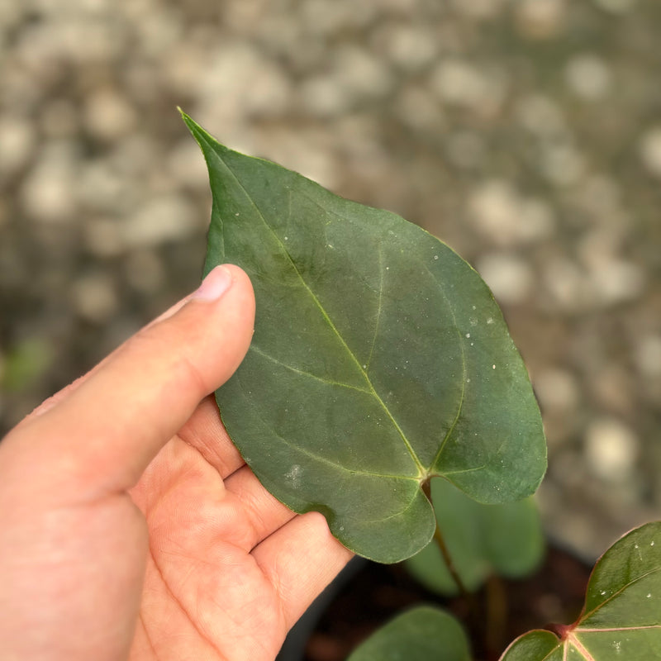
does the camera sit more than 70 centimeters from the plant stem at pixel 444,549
No
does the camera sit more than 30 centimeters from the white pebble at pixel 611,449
Yes
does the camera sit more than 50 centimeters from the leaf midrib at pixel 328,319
No
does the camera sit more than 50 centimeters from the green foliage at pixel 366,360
No
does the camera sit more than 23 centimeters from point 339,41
Yes
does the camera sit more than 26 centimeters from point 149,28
Yes
